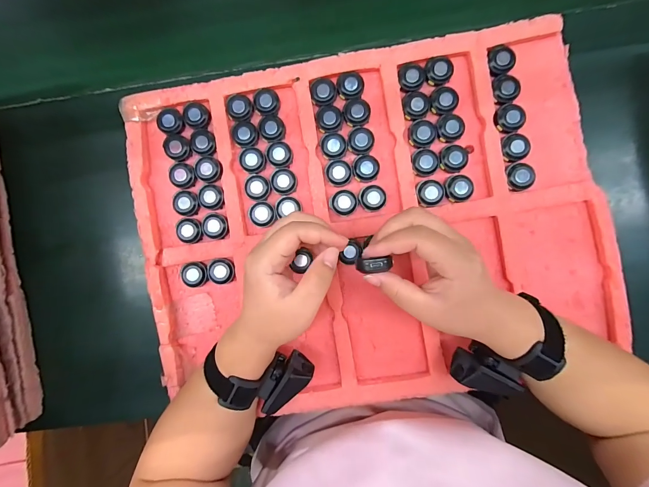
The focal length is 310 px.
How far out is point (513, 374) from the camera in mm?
287

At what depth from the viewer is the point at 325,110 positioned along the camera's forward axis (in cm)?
33.8

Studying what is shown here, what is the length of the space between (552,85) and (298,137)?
288 millimetres

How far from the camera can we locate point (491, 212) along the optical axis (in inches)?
13.21

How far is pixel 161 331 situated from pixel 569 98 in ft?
1.718

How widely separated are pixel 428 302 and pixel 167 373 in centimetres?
29.7

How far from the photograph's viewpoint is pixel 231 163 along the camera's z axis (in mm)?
350

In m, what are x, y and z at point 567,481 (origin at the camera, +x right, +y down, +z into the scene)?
(0.173, 0.170, 0.227)

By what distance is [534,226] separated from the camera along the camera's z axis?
344 mm

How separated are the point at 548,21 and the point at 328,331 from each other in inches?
16.28

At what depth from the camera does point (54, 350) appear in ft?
1.304

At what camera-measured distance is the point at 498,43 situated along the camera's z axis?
0.333 metres

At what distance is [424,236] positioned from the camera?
0.731 feet

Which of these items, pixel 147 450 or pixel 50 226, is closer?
pixel 147 450

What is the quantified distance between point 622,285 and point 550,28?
11.12 inches

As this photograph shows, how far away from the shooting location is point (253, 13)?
0.408 m

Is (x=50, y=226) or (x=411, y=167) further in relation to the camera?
(x=50, y=226)

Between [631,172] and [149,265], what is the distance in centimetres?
57.7

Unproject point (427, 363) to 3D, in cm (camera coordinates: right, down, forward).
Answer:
(11.4, 13.2, 34.6)

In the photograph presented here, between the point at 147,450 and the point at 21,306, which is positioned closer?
the point at 147,450

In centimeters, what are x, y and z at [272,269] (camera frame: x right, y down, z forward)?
(-3.9, 1.9, 22.9)

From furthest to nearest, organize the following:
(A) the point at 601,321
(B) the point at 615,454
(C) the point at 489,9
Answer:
(C) the point at 489,9, (A) the point at 601,321, (B) the point at 615,454

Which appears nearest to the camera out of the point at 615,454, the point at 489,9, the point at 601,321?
the point at 615,454
